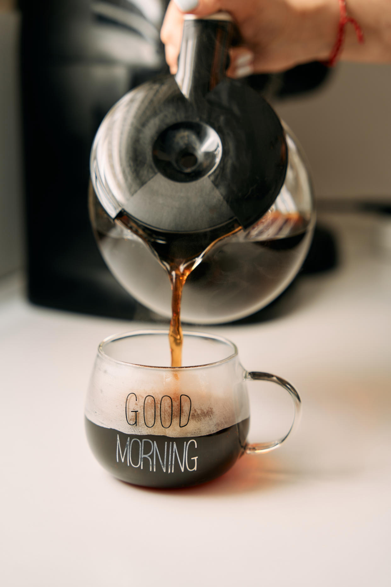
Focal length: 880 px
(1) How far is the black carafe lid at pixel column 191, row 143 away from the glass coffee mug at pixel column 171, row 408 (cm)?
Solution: 14.9 centimeters
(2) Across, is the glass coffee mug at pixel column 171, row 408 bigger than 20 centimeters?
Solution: No
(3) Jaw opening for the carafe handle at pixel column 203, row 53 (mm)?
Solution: 28 millimeters
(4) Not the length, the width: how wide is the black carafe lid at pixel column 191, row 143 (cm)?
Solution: 12.5 centimeters
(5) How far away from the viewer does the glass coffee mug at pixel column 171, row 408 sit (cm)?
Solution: 49.4 centimeters
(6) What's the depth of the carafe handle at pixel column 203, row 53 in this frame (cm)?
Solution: 52.1 centimeters
